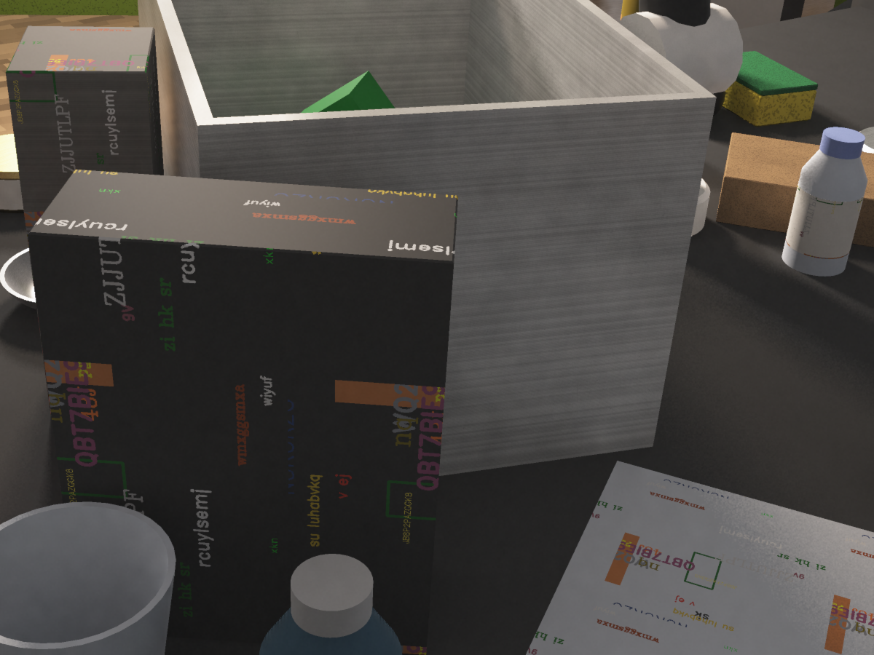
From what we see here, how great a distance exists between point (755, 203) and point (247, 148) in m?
0.549

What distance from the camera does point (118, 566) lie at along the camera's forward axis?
0.534 metres

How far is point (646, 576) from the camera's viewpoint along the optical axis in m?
0.634

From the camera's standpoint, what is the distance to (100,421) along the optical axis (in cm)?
51.5

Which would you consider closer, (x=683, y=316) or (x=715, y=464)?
(x=715, y=464)

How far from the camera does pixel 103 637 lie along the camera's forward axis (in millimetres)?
460

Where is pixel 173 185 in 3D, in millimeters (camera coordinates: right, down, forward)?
(-111, -60, 514)

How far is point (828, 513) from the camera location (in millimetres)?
687

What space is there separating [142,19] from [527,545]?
18.31 inches

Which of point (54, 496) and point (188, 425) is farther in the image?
point (54, 496)

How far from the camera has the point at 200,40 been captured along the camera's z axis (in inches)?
35.69

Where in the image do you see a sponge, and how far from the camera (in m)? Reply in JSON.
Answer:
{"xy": [770, 92], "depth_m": 1.179}

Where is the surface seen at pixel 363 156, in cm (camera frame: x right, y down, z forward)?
(-3.5, -8.1, 58.0)

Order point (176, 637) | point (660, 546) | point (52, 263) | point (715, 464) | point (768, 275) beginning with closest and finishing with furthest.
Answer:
point (52, 263) → point (176, 637) → point (660, 546) → point (715, 464) → point (768, 275)

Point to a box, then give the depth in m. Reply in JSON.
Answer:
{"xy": [253, 380], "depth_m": 0.501}

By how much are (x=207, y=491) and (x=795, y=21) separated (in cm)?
121.0

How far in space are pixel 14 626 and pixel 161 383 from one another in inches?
4.97

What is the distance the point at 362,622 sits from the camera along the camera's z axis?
44.3 centimetres

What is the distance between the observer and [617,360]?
690 mm
